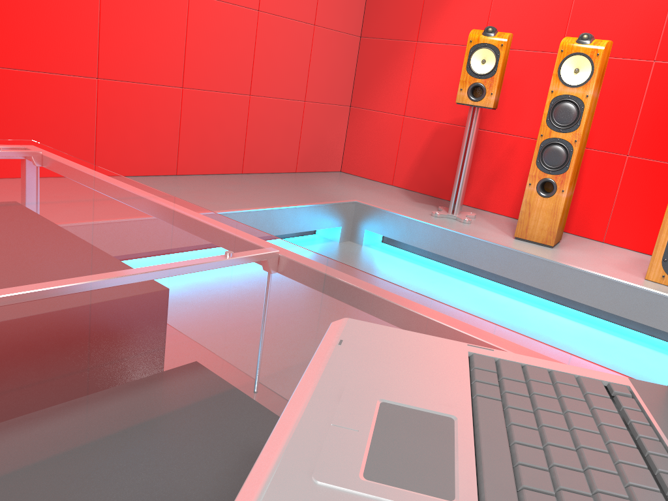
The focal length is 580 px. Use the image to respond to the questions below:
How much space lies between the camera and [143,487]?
0.28 metres

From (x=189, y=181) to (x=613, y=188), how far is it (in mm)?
2392

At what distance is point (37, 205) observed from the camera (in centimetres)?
74

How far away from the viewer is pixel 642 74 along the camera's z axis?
3081 millimetres

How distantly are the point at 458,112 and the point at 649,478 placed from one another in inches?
145

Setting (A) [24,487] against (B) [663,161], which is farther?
(B) [663,161]

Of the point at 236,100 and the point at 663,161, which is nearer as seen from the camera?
the point at 663,161

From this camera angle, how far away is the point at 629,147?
3168 millimetres

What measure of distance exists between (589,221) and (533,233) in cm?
56

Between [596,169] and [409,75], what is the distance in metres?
1.42

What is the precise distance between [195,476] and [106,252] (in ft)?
1.21

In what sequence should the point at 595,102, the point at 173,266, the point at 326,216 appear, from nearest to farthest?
the point at 173,266, the point at 595,102, the point at 326,216

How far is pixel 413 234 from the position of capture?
3.21 meters

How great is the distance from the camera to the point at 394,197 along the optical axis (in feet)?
12.4

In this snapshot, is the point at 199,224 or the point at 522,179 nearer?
the point at 199,224

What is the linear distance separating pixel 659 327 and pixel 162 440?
260cm

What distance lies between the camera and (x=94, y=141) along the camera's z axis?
297 cm

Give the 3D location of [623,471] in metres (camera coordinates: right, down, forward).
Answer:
(0.16, 0.12, 0.32)

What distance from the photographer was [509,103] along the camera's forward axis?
3.58 metres

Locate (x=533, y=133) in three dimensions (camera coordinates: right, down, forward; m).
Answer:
(1.21, -0.71, 3.50)

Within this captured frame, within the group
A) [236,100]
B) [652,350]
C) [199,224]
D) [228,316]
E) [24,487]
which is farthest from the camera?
[236,100]

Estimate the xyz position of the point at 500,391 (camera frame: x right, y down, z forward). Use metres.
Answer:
(0.12, 0.10, 0.41)

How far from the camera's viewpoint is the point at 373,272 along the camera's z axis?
9.78 ft
